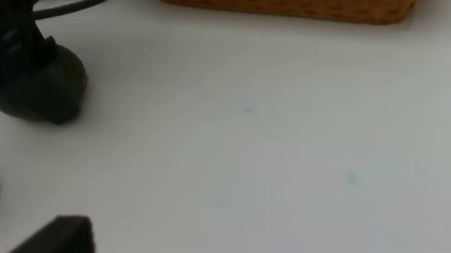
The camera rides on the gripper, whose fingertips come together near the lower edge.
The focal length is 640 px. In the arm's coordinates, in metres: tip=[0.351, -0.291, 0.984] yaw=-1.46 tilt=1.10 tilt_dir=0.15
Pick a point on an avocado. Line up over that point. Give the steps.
Avocado: at (71, 74)
Where the gripper would land: below the picture
Offset right in the picture ≈ -0.197 m
Offset up in the picture ≈ 0.270 m
Picture right, in the arm's axes = (cos(yaw), sin(yaw)) = (cos(-1.46), sin(-1.46)) = (0.111, -0.994)
Picture up, in the arm's axes = (-sin(yaw), cos(yaw)) = (0.994, 0.111)
Move = offset right * picture right + offset up * picture up = -0.197 * (0.111, -0.994) + 0.270 * (0.994, 0.111) = (0.247, 0.226) m
New position = tip + move = (0.351, -0.291) + (0.247, 0.226) = (0.598, -0.065) m
Length of the move = sqrt(0.247^2 + 0.226^2) = 0.335 m
Lined up already (within 0.02 m)? 0.335 >= 0.02, so no
